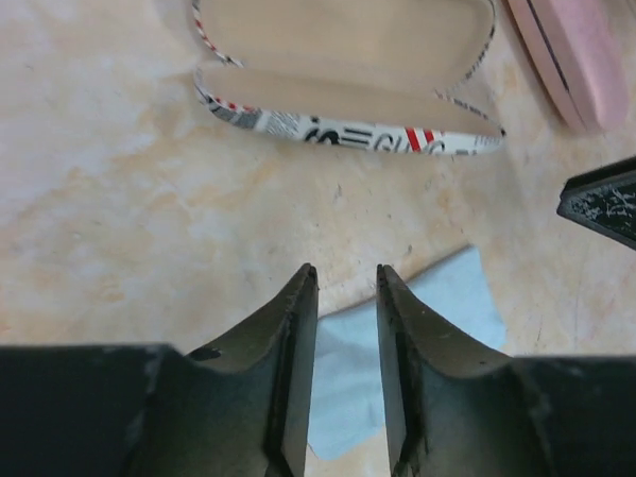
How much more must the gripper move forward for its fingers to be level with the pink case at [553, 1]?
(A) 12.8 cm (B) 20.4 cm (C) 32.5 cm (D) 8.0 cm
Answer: (B) 20.4 cm
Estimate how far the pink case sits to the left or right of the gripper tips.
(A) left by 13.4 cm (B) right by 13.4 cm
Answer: (B) right by 13.4 cm
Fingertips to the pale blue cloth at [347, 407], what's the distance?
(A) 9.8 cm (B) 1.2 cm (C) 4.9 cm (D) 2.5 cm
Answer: (A) 9.8 cm
